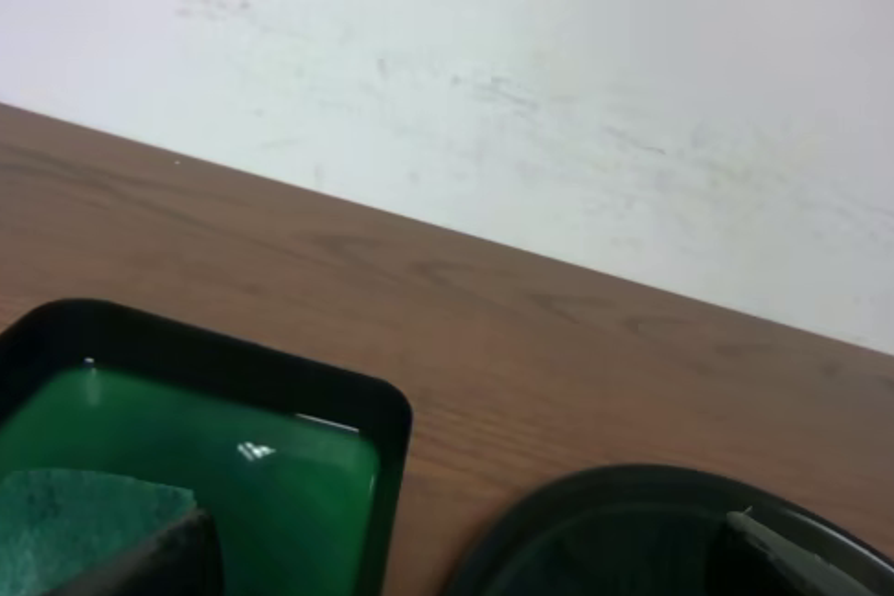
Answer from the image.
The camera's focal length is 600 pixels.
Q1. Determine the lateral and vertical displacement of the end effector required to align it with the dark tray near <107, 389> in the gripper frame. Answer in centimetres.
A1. Move the gripper 17.8cm to the left and 8.3cm down.

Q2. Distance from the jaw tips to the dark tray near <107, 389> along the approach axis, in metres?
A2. Approx. 0.180m.

